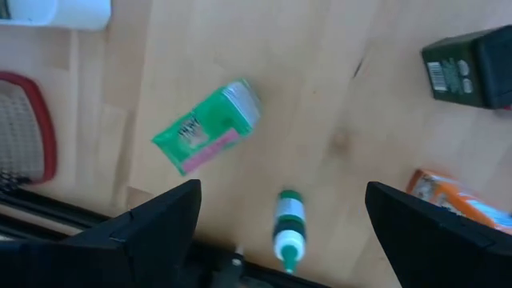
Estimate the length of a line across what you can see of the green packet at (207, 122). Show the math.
Physical size ≈ 3.9 cm
Opposite edges: (195, 106), (227, 148)
Size in the image = sqrt((227 - 195)^2 + (148 - 106)^2) = 53 px
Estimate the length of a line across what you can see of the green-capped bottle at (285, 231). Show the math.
Physical size ≈ 3.1 cm
Opposite edges: (274, 231), (305, 231)
Size in the image = 305 - 274 = 31 px
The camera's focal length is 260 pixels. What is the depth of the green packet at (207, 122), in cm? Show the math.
Distance from the camera = focal length * physical size / size in the image = 260 * 3.9 / 53 = 19.1 cm
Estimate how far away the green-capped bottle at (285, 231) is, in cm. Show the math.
Distance from the camera = focal length * physical size / size in the image = 260 * 3.1 / 31 = 26.0 cm
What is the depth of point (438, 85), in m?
0.259
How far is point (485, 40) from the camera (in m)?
0.190
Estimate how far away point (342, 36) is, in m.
0.274
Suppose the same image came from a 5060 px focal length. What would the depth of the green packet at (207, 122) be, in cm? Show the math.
Distance from the camera = focal length * physical size / size in the image = 5060 * 3.9 / 53 = 372.3 cm
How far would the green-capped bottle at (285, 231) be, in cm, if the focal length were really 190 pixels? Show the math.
Distance from the camera = focal length * physical size / size in the image = 190 * 3.1 / 31 = 19.0 cm
